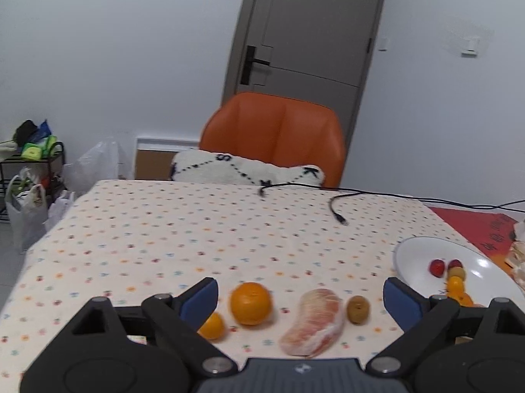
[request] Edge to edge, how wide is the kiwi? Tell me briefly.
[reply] My estimate is 2.3 centimetres.
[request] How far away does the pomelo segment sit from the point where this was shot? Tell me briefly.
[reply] The depth is 23.8 centimetres.
